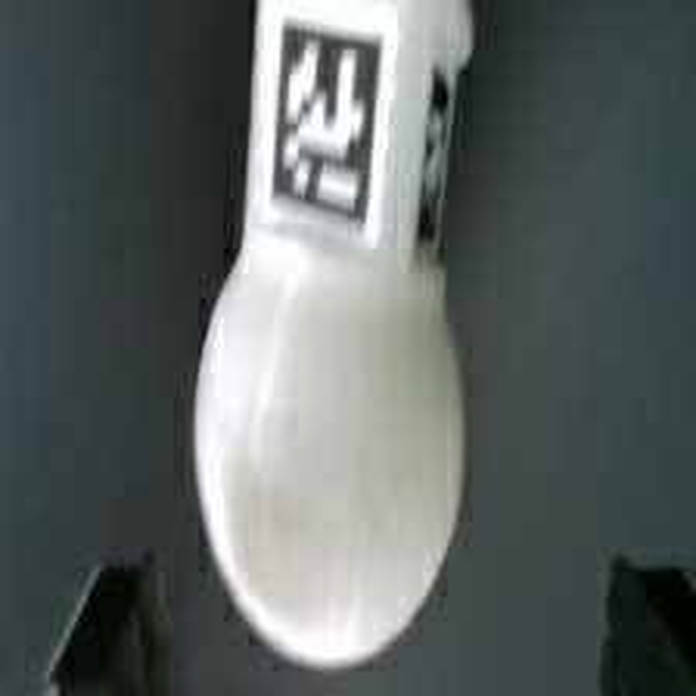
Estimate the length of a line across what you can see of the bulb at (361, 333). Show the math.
Actual size ≈ 5.0 cm
Edge pixels: (210, 331), (449, 335)
Apparent size = √((449 - 210)² + (335 - 331)²) = 239 px
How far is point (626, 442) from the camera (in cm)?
15.9
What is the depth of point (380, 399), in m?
0.090
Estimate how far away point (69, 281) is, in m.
0.137
